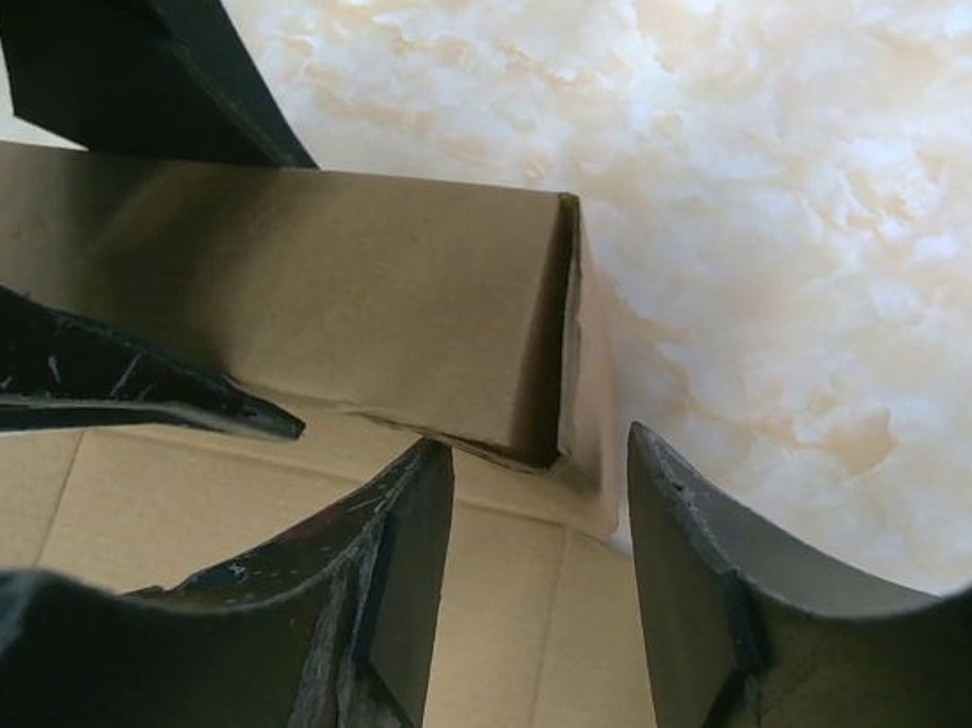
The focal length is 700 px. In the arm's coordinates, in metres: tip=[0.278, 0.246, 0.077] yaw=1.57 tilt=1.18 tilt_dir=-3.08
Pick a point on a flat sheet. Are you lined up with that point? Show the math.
Flat sheet: at (507, 631)
Spot straight below the gripper: (540, 446)
Gap right in the image: about -0.019 m
Gap up in the image: about -0.042 m
Image right, in the arm's axes = (cos(yaw), sin(yaw)) = (cos(1.57), sin(1.57)) = (0.001, 1.000)
Image up, in the arm's axes = (-sin(yaw), cos(yaw)) = (-1.000, 0.001)
Move = gap right * image right + gap up * image up = -0.019 * (0.001, 1.000) + (-0.042) * (-1.000, 0.001) = (0.042, -0.019) m
New position = tip + move = (0.278, 0.246) + (0.042, -0.019) = (0.320, 0.227) m
Distance to move = sqrt(0.042^2 + (-0.019)^2) = 0.046 m
Lined up (within 0.02 m)? 0.046 >= 0.02, so no
